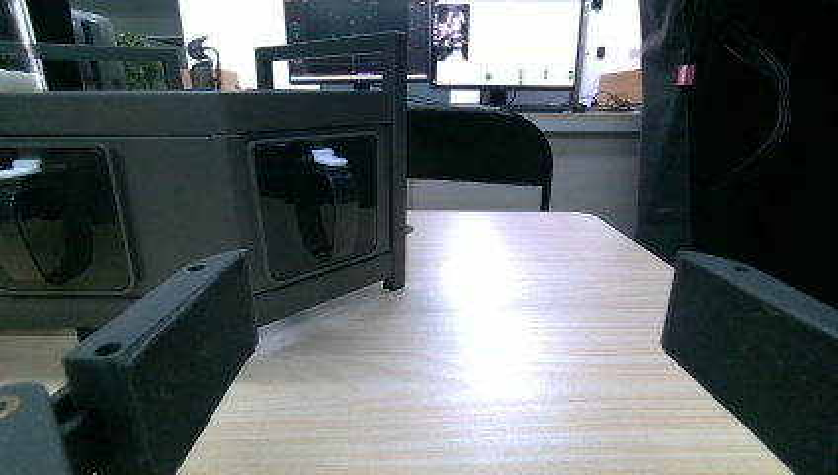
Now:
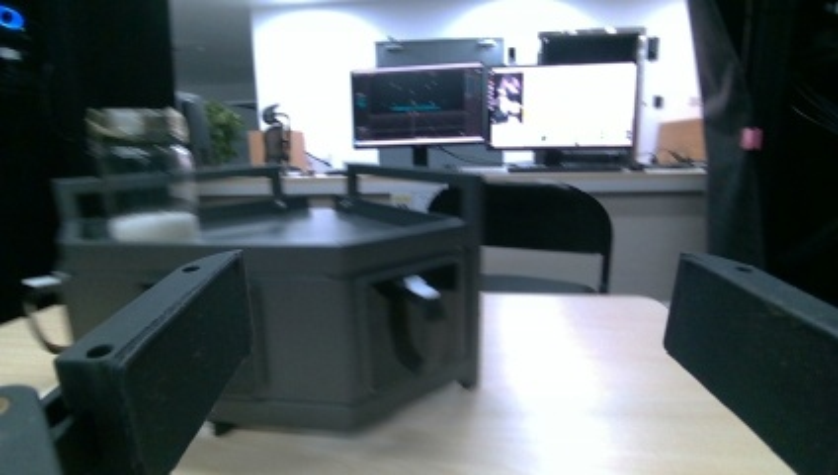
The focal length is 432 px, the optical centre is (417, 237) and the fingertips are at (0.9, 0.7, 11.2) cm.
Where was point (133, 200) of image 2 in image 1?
out of view
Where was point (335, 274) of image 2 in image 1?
[215, 132]
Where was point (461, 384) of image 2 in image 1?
[385, 286]
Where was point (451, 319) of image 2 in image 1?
[369, 207]
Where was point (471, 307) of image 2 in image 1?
[393, 197]
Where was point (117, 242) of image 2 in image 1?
out of view
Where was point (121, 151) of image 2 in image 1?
out of view
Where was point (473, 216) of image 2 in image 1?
[394, 80]
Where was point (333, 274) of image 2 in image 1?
[212, 132]
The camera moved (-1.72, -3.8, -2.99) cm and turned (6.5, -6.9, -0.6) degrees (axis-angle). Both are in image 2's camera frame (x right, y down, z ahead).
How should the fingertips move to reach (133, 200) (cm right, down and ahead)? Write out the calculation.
Match in image 1: out of view, so can't triangulate
Depth ≈ 24.0 cm
Right of the camera = (x - centre x) × depth / focal length = (133 - 417) × 24.0 / 432 = -15.8 cm
Down from the camera = (y - centre y) × depth / focal length = (200 - 237) × 24.0 / 432 = -2.1 cm
From the fingertips = (right, down, depth) - fingertips = (-15.8, -2.1, 24.0) - (0.9, 0.7, 11.2) = (-16.7, -2.8, 12.8) cm
Is that point where the fingertips would close? no
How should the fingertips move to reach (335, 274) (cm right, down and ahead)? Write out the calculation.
Match in image 1: (215, 132)
Lens distortion: small
With the camera's turn undone = (215, 132) rotated by (-6.5, 6.9, 0.6) degrees = (279, 185)
Disparity in y = 185 - 274 = -89 px
Pixels from centre = 185 - 237 = -52 px
Depth = (focal length × move down - pixels from centre × move ahead) / disparity = (432 × (-3.8) - (-52) × (-2.99)) / (-89) = (-1641.6 - 155.48) / (-89) = -1797.08 / (-89) = 20.2 cm
Right of the camera = (x - centre x) × depth / focal length = (335 - 417) × 20.2 / 432 = -3.8 cm
Down from the camera = (y - centre y) × depth / focal length = (274 - 237) × 20.2 / 432 = 1.7 cm
From the fingertips = (right, down, depth) - fingertips = (-3.8, 1.7, 20.2) - (0.9, 0.7, 11.2) = (-4.7, 1.0, 9.0) cm
Is that point where the fingertips would close? no
